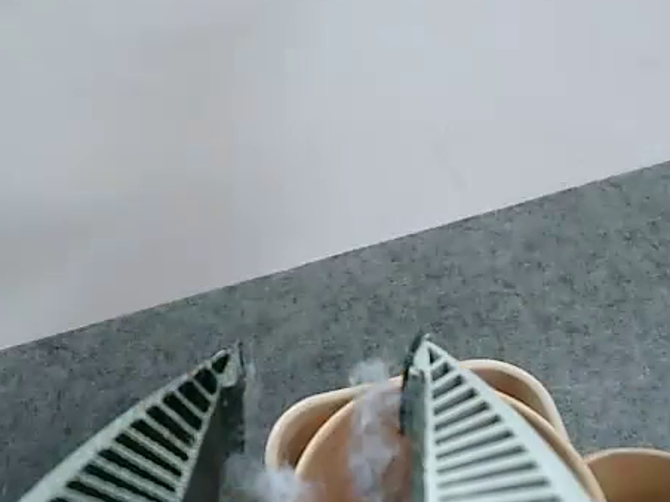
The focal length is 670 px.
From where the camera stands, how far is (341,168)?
35.4 centimetres

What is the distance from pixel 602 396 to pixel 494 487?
0.274 meters

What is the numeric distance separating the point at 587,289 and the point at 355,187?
5.50 inches

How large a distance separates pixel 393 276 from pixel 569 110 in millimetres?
131

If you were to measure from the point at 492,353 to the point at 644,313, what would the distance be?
8.5 centimetres

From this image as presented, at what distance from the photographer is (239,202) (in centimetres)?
34.7

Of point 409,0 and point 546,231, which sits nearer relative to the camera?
point 409,0

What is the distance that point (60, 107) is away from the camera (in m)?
0.276

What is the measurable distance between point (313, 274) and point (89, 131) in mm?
156

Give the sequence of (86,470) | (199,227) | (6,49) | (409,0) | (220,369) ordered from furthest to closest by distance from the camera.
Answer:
1. (199,227)
2. (409,0)
3. (6,49)
4. (220,369)
5. (86,470)

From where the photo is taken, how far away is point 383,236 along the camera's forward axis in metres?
0.404

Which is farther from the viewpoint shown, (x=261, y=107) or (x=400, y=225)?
(x=400, y=225)

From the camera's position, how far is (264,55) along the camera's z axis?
0.290 metres

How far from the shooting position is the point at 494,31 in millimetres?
323

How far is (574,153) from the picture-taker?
1.332 feet

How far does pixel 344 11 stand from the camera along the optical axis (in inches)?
11.34

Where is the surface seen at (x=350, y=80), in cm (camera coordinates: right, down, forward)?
(0.7, -8.0, 31.5)

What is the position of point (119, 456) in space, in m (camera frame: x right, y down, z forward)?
(-0.032, 0.031, 0.098)

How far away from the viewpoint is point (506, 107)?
36.1cm

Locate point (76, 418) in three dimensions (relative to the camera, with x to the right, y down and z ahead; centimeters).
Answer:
(-13.4, 8.7, 33.9)

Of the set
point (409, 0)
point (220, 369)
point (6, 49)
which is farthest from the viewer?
point (409, 0)

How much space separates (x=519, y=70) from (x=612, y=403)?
0.560 ft

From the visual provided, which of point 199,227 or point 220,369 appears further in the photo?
point 199,227
